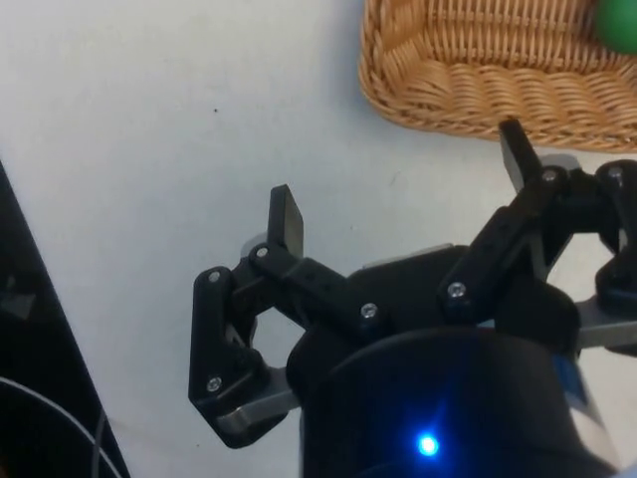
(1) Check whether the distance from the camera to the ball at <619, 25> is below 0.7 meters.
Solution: yep
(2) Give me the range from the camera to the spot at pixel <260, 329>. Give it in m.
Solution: 0.531 meters
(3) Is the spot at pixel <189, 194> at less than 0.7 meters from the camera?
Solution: yep
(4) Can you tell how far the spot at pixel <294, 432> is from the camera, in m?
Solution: 0.594 meters
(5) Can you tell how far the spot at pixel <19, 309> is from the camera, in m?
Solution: 0.579 meters
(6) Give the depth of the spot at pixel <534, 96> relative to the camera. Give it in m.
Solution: 0.360 meters
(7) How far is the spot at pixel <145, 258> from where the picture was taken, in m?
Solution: 0.506 meters
